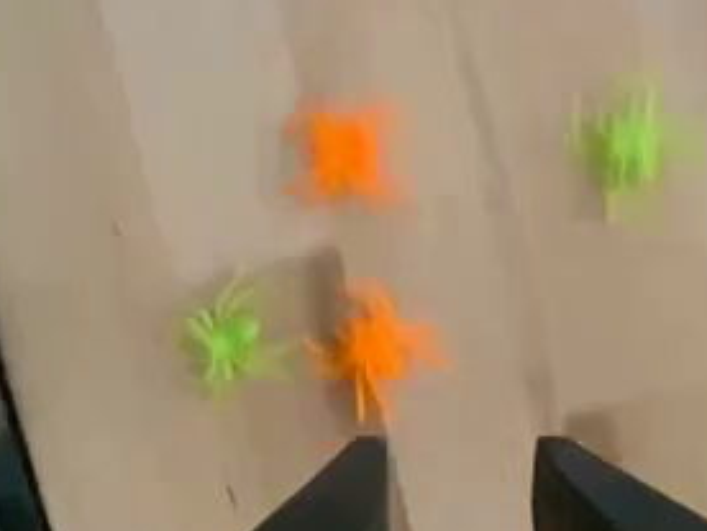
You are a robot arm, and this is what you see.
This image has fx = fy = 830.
- Is the orange spider at pixel x=375, y=347 out past 16 cm from the camera? Reply YES or NO.
- YES
- If I drew a straight line from the orange spider at pixel x=375, y=347 to the spot at x=80, y=106, how long would it be?
- approximately 9.8 cm
- How far is the spot at x=324, y=180 from the spot at x=311, y=439?
- approximately 6.7 cm
- Give me the depth of the spot at x=593, y=445.
- approximately 20.7 cm
- Estimate how far from the lens the spot at x=311, y=439 is.
- approximately 21.5 cm
